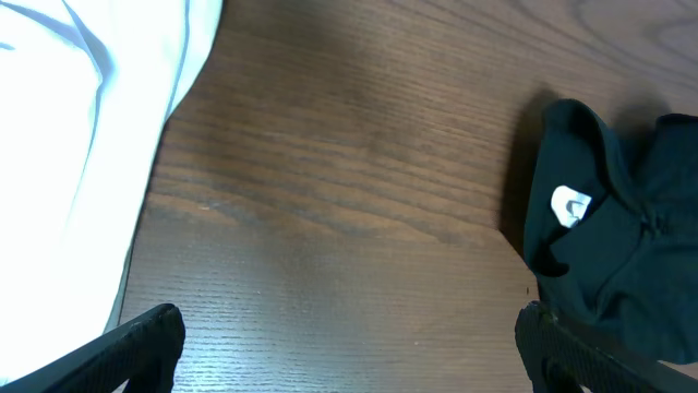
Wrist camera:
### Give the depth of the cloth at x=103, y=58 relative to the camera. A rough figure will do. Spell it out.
Twenty centimetres.

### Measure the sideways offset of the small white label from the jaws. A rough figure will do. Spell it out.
Right twenty centimetres.

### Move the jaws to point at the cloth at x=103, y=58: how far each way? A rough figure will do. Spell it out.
Left fifteen centimetres, up five centimetres.

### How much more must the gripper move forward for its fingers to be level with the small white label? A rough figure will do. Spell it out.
Twenty-one centimetres.

